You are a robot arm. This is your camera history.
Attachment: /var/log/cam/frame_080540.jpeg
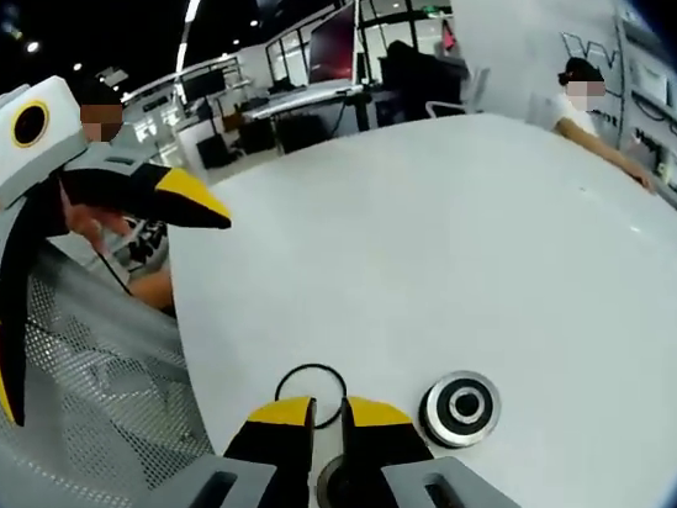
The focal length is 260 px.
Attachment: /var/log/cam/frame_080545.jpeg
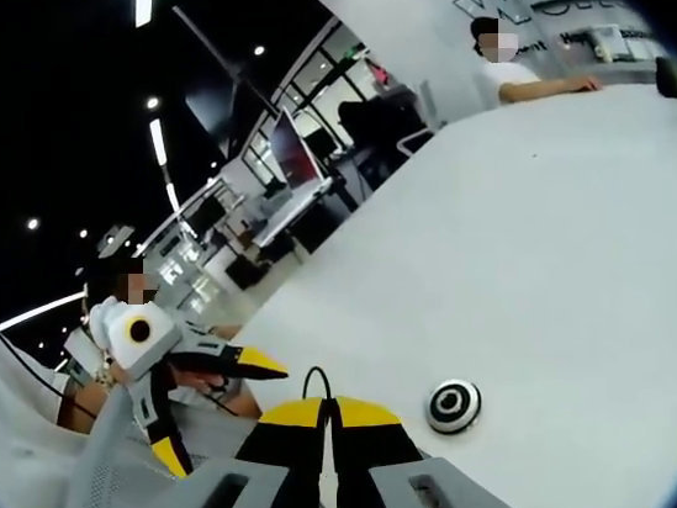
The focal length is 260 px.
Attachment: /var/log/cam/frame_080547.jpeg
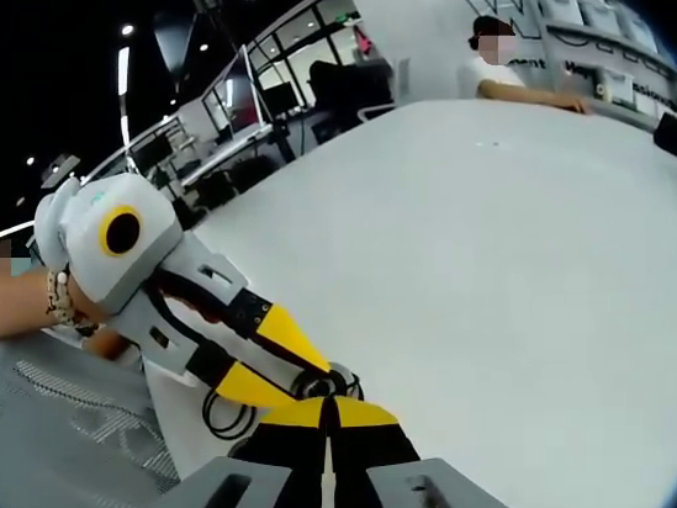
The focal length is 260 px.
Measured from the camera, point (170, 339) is 0.4 ft away.
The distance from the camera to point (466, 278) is 0.6 ft.
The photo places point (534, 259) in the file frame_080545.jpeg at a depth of 0.7 ft.
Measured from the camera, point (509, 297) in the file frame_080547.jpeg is 0.5 ft away.
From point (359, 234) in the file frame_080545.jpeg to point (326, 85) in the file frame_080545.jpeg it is 11.4 ft.
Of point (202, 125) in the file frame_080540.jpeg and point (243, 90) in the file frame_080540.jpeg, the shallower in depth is point (202, 125) in the file frame_080540.jpeg.
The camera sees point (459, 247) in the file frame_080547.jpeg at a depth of 0.7 ft.
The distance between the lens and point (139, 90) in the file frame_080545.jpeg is 5.3 ft.
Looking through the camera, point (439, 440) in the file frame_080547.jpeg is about 0.3 ft away.
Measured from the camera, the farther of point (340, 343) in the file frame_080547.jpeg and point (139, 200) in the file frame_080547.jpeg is point (340, 343) in the file frame_080547.jpeg.
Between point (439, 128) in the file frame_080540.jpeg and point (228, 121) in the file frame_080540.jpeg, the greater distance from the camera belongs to point (228, 121) in the file frame_080540.jpeg.
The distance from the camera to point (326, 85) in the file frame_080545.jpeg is 10.3 ft.
